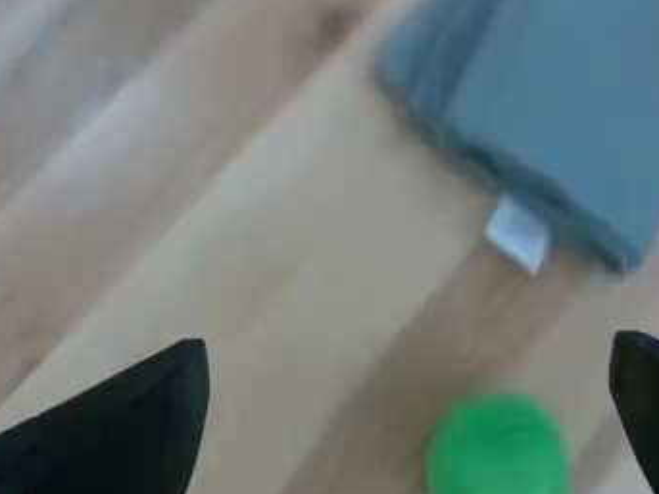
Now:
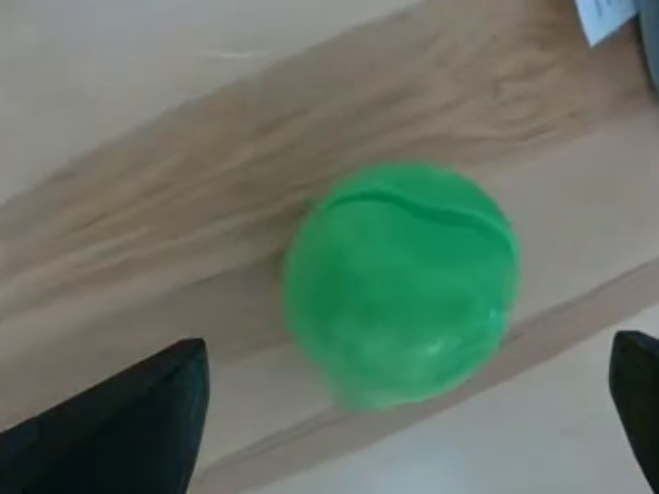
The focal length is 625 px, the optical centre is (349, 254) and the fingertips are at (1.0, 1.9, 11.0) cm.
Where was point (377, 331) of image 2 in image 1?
out of view
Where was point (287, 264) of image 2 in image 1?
[428, 485]
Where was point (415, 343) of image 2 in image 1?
out of view
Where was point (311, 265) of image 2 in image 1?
[447, 490]
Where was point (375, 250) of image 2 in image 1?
[477, 468]
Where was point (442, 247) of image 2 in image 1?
[512, 449]
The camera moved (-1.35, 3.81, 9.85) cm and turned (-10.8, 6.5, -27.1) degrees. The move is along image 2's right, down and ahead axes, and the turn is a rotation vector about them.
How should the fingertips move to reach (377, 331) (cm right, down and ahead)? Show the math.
Same point in image 1: out of view, so can't triangulate
Estimated depth ≈ 11.7 cm
Right of the camera = (x - centre x) * depth / focal length = (377 - 349) * 11.7 / 625 = 0.5 cm
Down from the camera = (y - centre y) * depth / focal length = (331 - 254) * 11.7 / 625 = 1.4 cm
From the fingertips = (right, down, depth) - fingertips = (0.5, 1.4, 11.7) - (1.0, 1.9, 11.0) = (-0.5, -0.5, 0.7) cm
Between the fingers? maybe
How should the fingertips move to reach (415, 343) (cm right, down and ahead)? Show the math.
Same point in image 1: out of view, so can't triangulate
Estimated depth ≈ 11.9 cm
Right of the camera = (x - centre x) * depth / focal length = (415 - 349) * 11.9 / 625 = 1.3 cm
Down from the camera = (y - centre y) * depth / focal length = (343 - 254) * 11.9 / 625 = 1.7 cm
From the fingertips = (right, down, depth) - fingertips = (1.3, 1.7, 11.9) - (1.0, 1.9, 11.0) = (0.3, -0.2, 0.9) cm
Between the fingers? maybe
